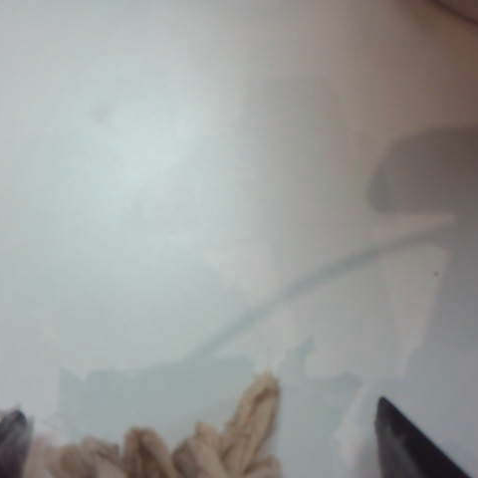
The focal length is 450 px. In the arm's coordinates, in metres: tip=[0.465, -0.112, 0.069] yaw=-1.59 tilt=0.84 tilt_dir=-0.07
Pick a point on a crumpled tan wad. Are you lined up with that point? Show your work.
Crumpled tan wad: pixel (206, 442)
Going straight down, the gripper lands at: (201, 415)
Error right in the image ~ 0.002 m
Error up in the image ~ -0.006 m
Image right, in the arm's axes = (cos(yaw), sin(yaw)) = (cos(-1.59), sin(-1.59)) = (-0.019, -1.000)
Image up, in the arm's axes = (-sin(yaw), cos(yaw)) = (1.000, -0.019)
Move = error right * image right + error up * image up = 0.002 * (-0.019, -1.000) + (-0.006) * (1.000, -0.019) = (-0.006, -0.002) m
Target = tip + move = (0.465, -0.112) + (-0.006, -0.002) = (0.459, -0.114) m
Distance to move = sqrt((-0.006)**2 + (-0.002)**2) = 0.006 m
Lined up (within 0.02 m)? 0.006 < 0.02, so yes
